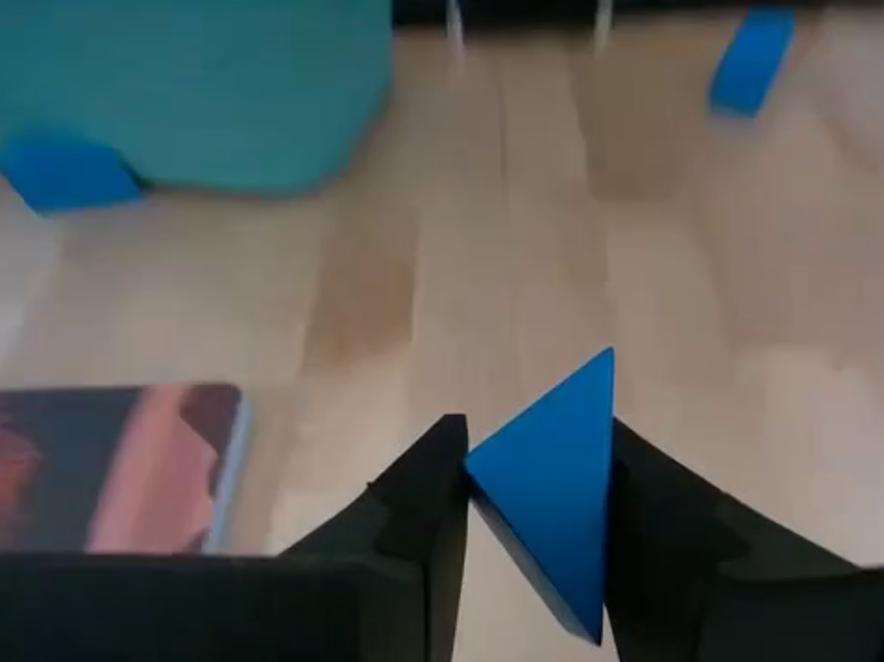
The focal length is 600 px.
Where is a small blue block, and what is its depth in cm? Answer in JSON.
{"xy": [753, 58], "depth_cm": 34.4}
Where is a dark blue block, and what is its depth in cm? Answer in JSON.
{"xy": [67, 172], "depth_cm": 31.6}
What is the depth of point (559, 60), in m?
0.404
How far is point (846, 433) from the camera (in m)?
0.227
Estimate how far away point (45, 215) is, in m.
0.328
